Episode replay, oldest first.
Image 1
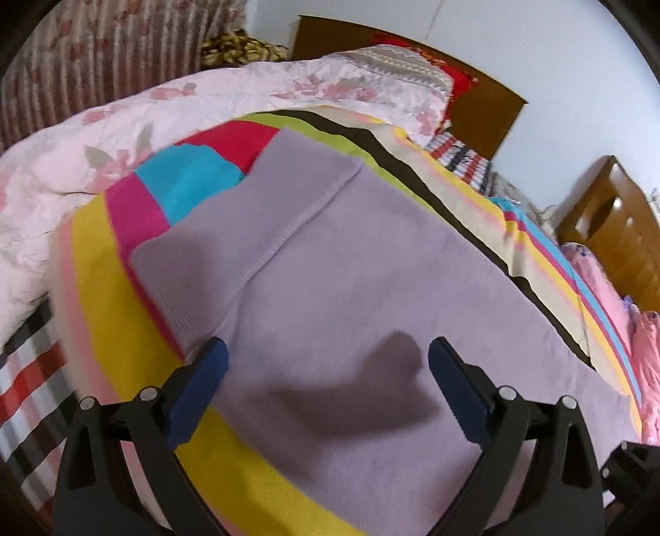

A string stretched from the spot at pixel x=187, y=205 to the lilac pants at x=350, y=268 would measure 4.4 inches.
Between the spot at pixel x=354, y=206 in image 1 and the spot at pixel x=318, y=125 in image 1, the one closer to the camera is the spot at pixel x=354, y=206 in image 1.
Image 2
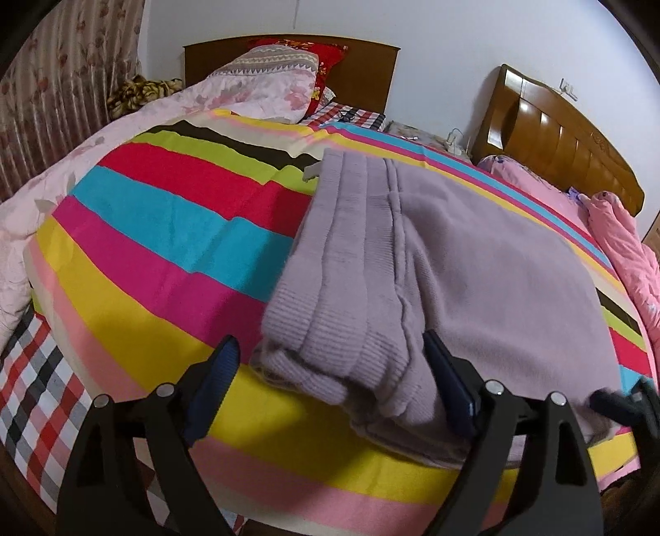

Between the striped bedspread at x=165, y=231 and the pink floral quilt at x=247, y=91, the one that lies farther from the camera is the pink floral quilt.
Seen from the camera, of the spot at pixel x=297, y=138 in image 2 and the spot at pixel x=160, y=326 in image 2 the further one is the spot at pixel x=297, y=138 in image 2.
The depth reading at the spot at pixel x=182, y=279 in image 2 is 6.6 inches.
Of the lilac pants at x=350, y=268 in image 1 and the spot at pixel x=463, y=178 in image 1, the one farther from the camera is the spot at pixel x=463, y=178 in image 1.
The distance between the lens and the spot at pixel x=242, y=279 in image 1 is 4.4 inches.
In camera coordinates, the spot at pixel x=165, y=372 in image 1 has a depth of 3.9 inches.
